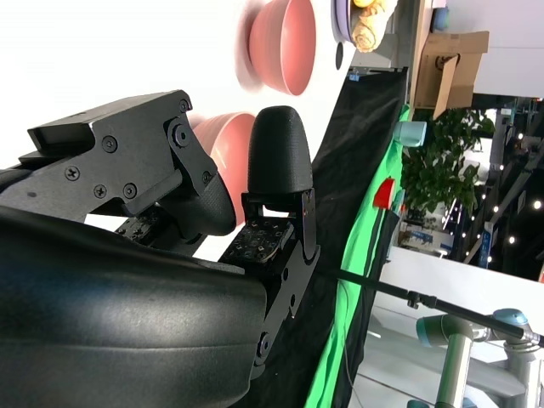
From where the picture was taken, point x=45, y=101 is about 0.209 m away.
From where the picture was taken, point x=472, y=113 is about 3.110 m away.
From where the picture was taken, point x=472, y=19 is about 1.812 m away.
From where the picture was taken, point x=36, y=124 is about 0.205 m away.
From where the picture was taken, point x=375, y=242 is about 1.089 m away.
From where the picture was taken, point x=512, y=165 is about 4.270 m away.
